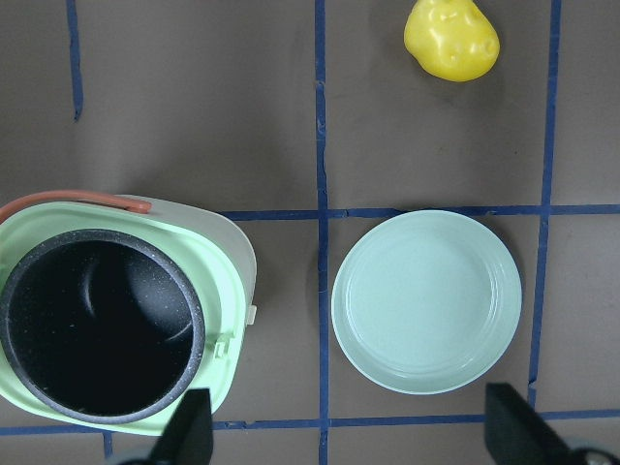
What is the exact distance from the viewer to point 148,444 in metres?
0.51

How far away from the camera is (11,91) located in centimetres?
44.8

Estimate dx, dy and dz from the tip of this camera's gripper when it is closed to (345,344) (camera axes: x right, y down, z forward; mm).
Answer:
(20, 61, 314)

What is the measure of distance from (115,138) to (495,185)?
0.40 m

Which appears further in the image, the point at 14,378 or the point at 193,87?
the point at 193,87

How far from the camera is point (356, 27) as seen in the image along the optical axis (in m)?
0.45

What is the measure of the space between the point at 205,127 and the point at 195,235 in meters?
0.19

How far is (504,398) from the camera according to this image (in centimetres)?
13.5

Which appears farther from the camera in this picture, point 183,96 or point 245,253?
point 183,96

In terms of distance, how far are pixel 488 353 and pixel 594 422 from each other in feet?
0.55

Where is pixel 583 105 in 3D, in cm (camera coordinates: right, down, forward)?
(27.8, -12.9, 46.3)

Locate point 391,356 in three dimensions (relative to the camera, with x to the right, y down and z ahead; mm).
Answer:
(83, 138, 489)

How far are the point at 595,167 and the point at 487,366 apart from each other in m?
0.24

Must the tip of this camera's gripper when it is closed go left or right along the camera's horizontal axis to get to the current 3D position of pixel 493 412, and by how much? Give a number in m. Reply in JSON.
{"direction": "right", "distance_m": 0.045}

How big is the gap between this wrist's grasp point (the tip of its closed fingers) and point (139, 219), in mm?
208

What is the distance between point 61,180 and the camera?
462 mm

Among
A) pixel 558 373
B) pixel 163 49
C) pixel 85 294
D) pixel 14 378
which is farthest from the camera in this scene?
pixel 558 373

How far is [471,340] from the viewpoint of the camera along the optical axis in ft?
1.61

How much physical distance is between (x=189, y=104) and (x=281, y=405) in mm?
342

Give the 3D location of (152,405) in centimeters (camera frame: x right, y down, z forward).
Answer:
(-11.5, 12.4, 31.5)

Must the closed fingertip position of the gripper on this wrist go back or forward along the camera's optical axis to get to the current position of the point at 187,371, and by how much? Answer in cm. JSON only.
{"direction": "forward", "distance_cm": 15.3}

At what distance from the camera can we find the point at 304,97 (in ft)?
1.50

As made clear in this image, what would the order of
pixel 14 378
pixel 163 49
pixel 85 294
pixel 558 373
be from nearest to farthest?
pixel 14 378
pixel 85 294
pixel 163 49
pixel 558 373

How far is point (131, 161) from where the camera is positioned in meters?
0.46

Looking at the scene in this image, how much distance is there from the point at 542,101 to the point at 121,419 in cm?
48.0

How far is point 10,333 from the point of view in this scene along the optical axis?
31.1 cm

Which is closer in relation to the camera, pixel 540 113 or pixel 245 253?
pixel 245 253
